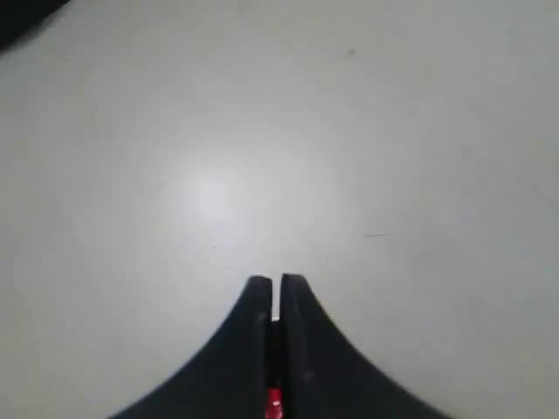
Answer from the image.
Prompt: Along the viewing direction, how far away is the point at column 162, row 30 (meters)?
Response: roughly 0.477 m

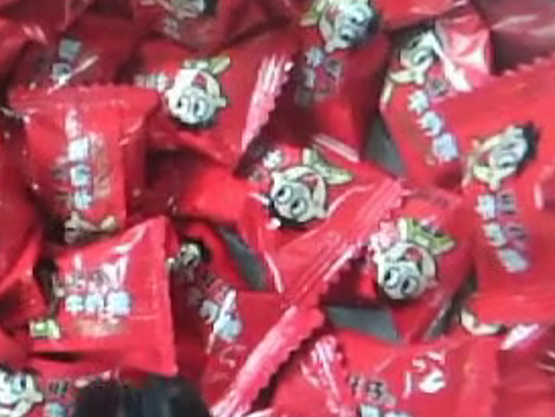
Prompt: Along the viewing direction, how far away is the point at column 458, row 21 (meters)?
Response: roughly 0.188 m

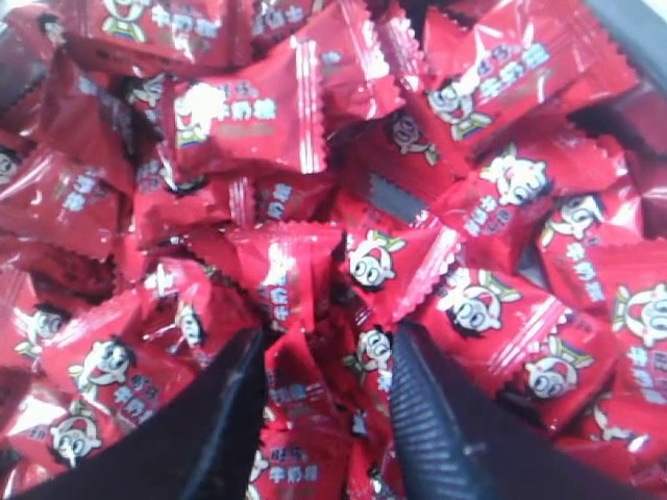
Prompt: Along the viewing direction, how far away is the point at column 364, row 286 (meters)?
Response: roughly 0.127 m

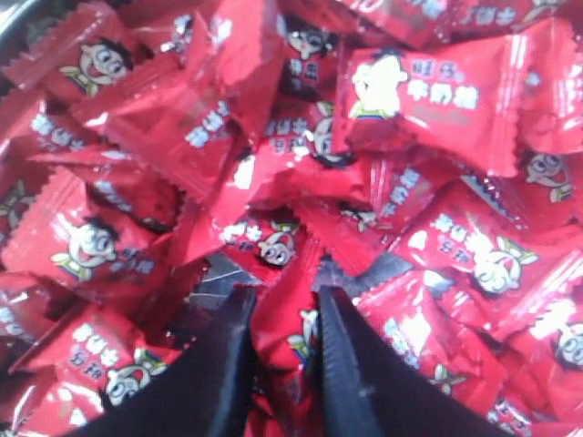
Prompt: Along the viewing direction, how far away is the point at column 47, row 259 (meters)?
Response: roughly 0.109 m

